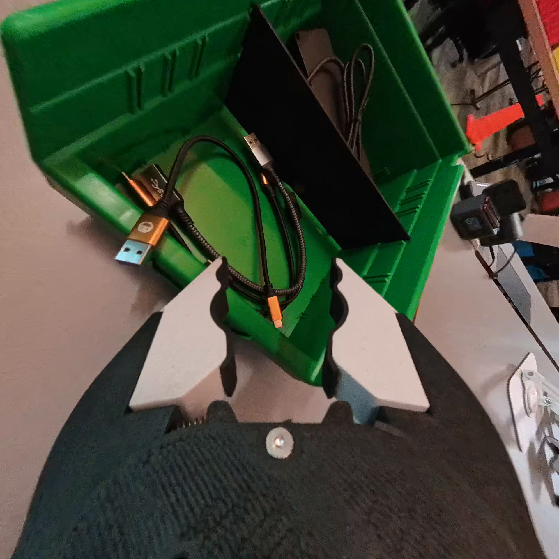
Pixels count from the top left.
Prompt: quick q: the surface at (389, 178) farther from cam than the surface at (509, 140)? Return a boolean.
Response: False

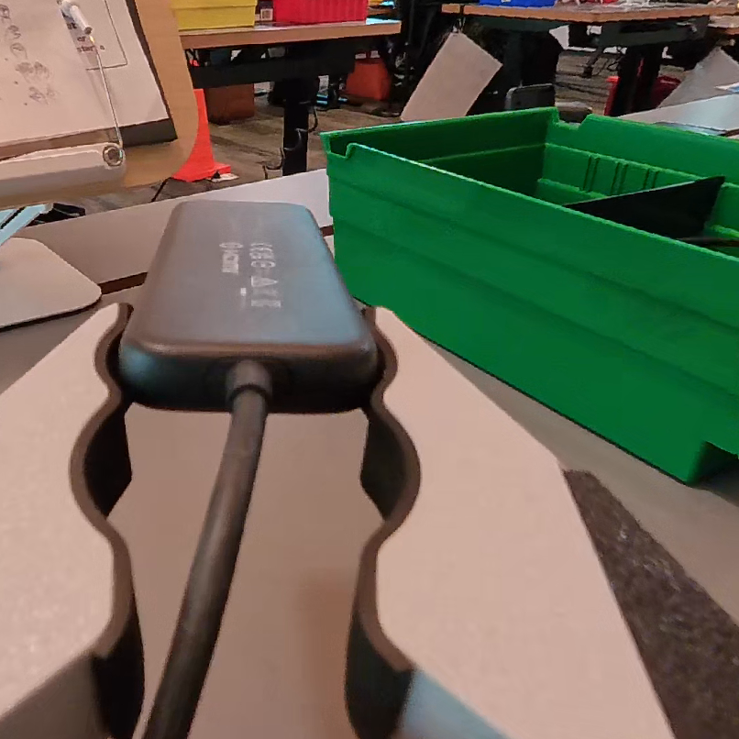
Prompt: quick q: the surface at (262, 534) farther from cam than the surface at (453, 639)? Return a boolean.
Response: True

